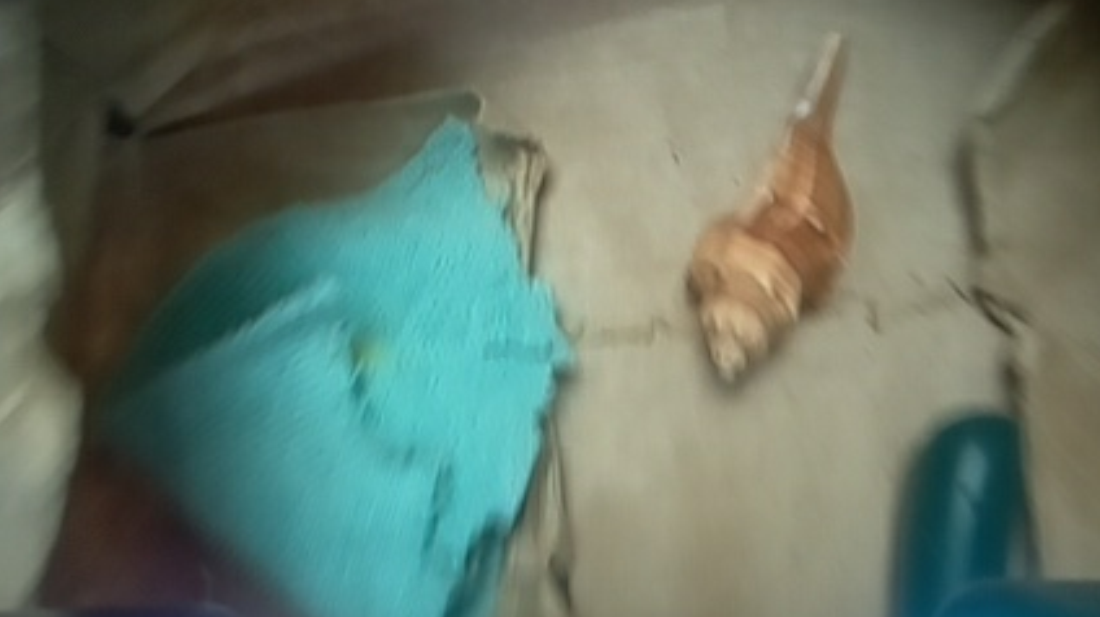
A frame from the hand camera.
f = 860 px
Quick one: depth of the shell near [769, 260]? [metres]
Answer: About 0.167 m
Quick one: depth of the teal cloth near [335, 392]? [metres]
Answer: About 0.159 m
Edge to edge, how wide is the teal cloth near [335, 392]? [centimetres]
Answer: About 8.0 cm
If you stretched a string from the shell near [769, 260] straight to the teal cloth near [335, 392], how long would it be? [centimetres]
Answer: About 8.7 cm
